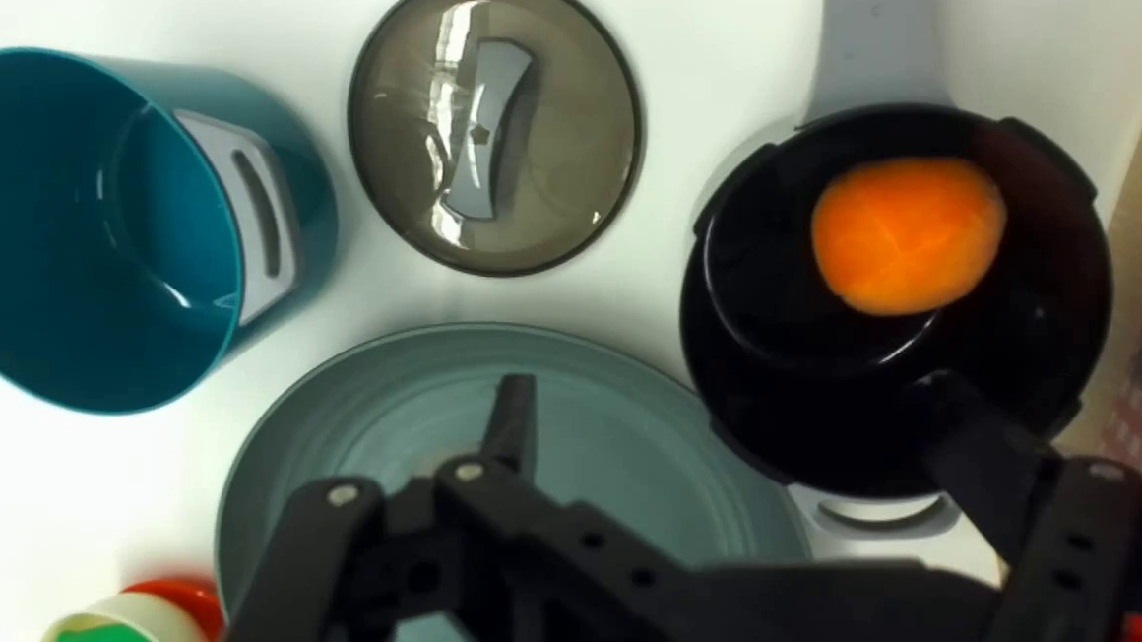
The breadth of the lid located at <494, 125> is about 11.2cm.
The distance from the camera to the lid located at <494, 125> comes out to 25.8cm.
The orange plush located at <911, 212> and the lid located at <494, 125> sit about 14.3cm from each other.
